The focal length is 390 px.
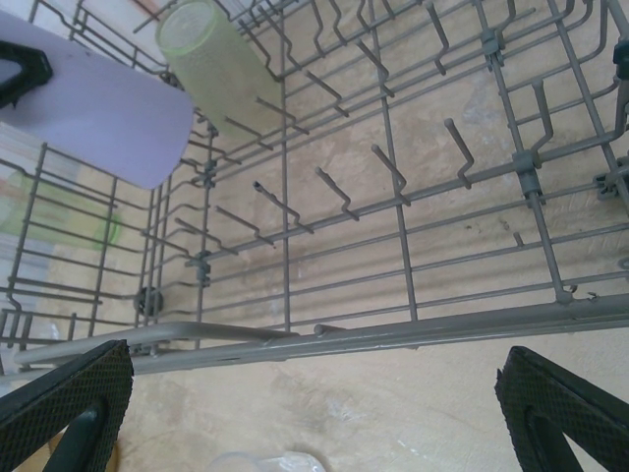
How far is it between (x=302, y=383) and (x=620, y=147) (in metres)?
0.29

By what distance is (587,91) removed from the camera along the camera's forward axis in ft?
0.89

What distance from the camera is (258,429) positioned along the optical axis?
34.5cm

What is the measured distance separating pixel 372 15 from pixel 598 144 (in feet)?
0.90

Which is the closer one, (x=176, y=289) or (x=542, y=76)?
(x=542, y=76)

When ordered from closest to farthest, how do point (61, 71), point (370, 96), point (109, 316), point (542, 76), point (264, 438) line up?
point (61, 71)
point (542, 76)
point (264, 438)
point (370, 96)
point (109, 316)

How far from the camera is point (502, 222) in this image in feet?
0.93

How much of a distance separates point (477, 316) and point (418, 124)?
25.5 centimetres

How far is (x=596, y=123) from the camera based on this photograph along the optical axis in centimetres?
26.1

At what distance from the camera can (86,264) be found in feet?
1.95

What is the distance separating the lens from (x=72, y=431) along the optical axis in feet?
0.27

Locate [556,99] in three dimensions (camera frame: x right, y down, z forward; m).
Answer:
(0.184, -0.100, 0.288)

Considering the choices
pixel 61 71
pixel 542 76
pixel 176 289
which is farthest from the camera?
pixel 176 289

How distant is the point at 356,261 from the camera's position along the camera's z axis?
342 millimetres

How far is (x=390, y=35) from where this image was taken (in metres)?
0.40

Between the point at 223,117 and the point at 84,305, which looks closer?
the point at 223,117

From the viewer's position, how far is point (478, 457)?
248mm

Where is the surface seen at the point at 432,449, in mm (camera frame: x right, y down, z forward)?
(83, 148, 263)

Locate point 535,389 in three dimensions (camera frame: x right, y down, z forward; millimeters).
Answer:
(46, 32, 78)

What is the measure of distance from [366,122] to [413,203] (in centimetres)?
10.5

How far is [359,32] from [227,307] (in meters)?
0.33

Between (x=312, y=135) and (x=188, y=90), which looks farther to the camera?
(x=312, y=135)

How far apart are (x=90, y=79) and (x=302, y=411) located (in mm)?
297
